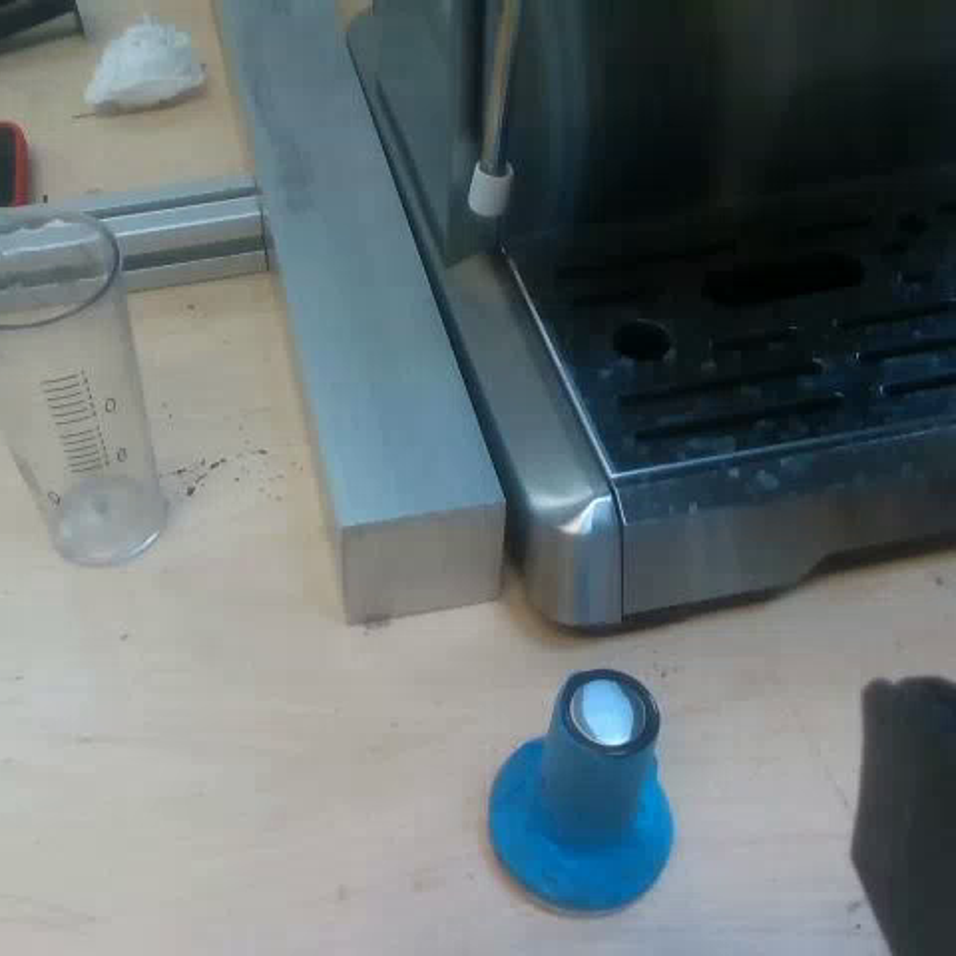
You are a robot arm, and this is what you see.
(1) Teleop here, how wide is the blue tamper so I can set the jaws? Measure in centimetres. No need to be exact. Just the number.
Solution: 5
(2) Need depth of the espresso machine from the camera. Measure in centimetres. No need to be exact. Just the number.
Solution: 37
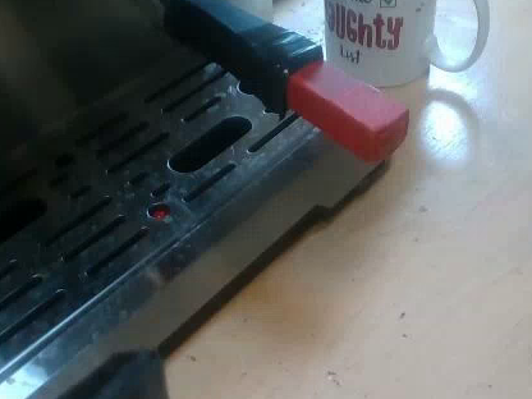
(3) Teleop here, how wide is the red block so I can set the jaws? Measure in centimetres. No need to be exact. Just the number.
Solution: 3
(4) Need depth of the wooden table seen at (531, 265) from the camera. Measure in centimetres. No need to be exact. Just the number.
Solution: 44
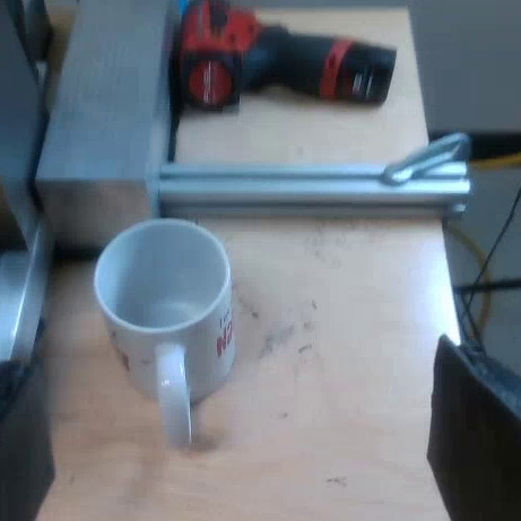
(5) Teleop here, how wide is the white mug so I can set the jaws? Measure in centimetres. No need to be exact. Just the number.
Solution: 7
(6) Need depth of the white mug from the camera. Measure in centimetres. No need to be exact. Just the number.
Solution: 48
